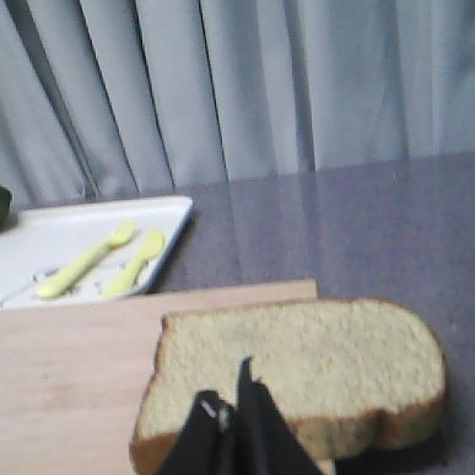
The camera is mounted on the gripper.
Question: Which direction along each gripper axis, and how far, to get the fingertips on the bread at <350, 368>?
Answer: right by 5.5 cm, down by 7.0 cm and forward by 14.7 cm

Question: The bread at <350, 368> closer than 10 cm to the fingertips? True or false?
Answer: false

